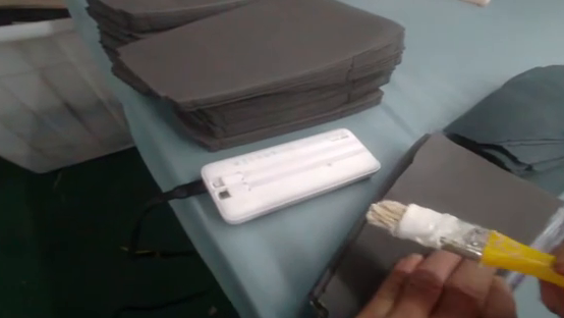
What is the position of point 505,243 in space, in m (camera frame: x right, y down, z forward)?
(0.103, 0.051, 0.146)

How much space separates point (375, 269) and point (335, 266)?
0.026m

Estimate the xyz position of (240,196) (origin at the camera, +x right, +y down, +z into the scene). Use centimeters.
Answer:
(-3.1, 3.7, 25.9)

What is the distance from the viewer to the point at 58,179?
1121mm

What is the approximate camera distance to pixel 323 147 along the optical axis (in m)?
0.290

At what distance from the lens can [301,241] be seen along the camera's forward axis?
0.861 ft

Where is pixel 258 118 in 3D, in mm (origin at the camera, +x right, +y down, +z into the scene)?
(-20, -49, 294)

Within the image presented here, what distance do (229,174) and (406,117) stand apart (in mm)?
219

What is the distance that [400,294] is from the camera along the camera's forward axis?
0.184 m

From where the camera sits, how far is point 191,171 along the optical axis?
30.0 cm

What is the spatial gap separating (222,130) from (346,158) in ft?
0.379

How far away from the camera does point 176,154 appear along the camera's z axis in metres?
0.313

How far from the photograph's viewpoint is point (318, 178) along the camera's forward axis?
10.80 inches

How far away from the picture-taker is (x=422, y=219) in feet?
0.545

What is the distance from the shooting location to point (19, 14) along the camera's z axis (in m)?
0.939
